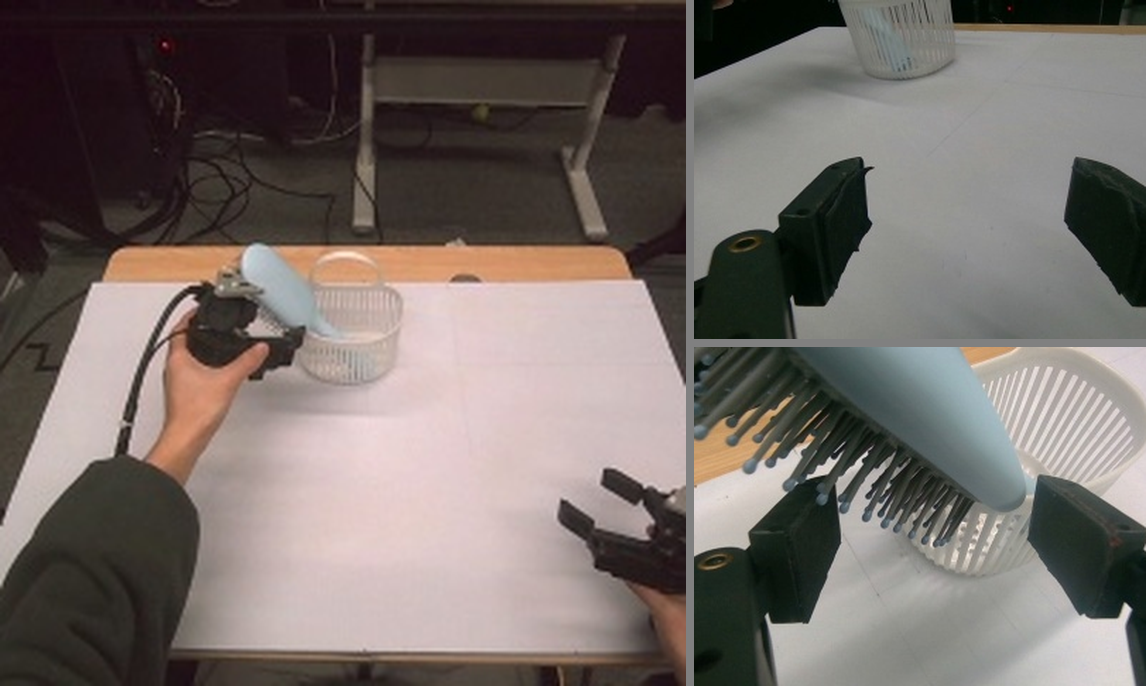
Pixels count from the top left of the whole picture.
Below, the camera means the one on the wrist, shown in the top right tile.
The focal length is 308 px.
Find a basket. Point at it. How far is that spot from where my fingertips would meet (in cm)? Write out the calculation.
Where the fingertips would meet: pixel (966, 187), depth ≈ 11.2 cm
Basket: pixel (899, 35), depth ≈ 32.5 cm
Forward = object depth - fingertip depth = 32.5 - 11.2 = 21.3 cm
Right of the fingertips ≈ -5.4 cm
Down from the fingertips ≈ -14.8 cm
Total distance = √(forward² + right² + down²) = √(21.3² + (-5.4)² + (-14.8)²) = 26.5 cm
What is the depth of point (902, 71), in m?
0.345
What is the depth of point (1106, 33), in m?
0.383
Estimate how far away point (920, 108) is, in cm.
29.6
